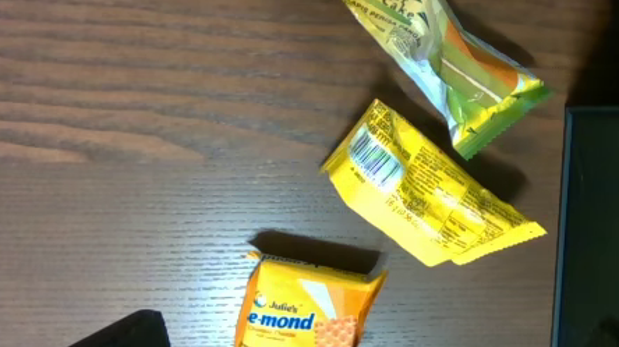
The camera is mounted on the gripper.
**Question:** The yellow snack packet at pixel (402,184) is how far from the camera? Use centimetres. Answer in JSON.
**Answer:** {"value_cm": 21.9}

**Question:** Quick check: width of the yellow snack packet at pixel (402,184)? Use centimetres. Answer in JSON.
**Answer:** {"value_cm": 4.9}

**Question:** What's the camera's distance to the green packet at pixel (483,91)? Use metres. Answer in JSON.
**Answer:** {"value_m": 0.213}

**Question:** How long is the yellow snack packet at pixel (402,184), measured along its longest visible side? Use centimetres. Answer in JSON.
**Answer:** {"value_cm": 9.5}

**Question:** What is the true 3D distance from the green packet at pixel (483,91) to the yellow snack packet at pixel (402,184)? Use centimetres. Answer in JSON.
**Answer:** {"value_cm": 5.8}

